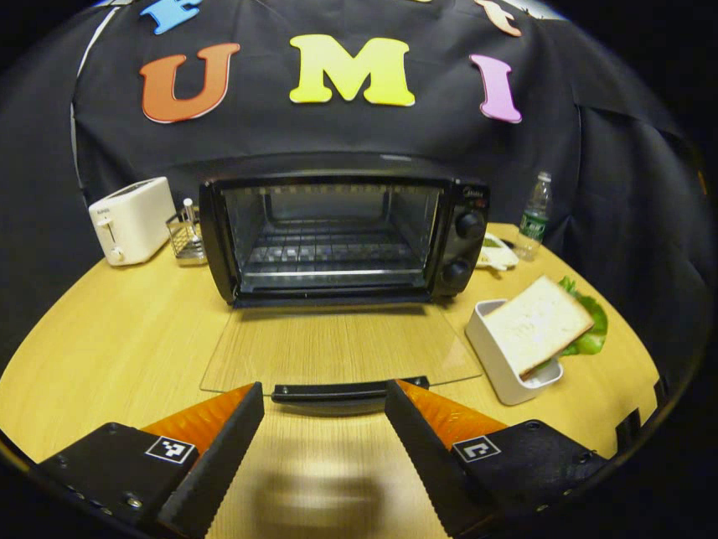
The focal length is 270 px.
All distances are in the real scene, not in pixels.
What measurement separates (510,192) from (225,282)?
81.7 centimetres

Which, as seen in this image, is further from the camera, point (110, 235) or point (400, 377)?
point (110, 235)

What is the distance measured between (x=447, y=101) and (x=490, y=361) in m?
0.69

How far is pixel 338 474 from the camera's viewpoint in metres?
0.14

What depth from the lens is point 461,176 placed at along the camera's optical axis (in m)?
0.26

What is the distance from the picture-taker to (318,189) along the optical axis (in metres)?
0.24

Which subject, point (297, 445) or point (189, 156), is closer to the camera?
point (297, 445)

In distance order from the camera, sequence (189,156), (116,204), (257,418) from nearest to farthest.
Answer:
(257,418) < (116,204) < (189,156)

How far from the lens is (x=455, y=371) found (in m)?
0.24

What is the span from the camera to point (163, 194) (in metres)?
0.44

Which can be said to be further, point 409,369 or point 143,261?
point 143,261

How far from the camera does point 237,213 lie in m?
0.28

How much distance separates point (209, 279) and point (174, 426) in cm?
32.7

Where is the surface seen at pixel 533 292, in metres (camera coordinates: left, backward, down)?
(-0.198, -0.254, 0.028)

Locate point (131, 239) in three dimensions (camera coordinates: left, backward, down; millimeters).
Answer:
(398, -343, -65)

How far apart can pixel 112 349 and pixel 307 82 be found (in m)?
0.70

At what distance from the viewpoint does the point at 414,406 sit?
0.366 ft

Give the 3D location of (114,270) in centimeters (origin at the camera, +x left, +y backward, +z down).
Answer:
(46.7, -35.4, -0.2)

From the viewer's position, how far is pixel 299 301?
1.004ft

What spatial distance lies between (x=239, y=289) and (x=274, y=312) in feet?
0.18

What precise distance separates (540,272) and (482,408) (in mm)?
350

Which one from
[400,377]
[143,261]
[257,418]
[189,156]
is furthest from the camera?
[189,156]

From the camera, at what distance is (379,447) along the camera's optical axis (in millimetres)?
171
